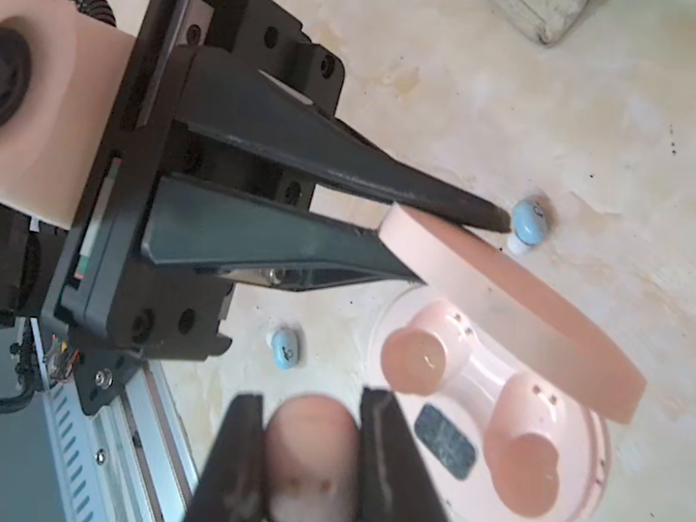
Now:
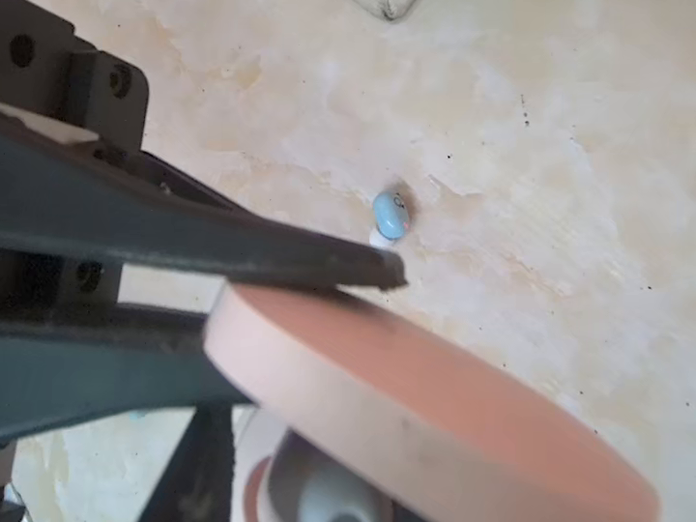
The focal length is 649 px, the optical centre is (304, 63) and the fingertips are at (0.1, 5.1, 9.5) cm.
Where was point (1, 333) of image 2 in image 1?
[264, 204]
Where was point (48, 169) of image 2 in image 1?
[297, 115]
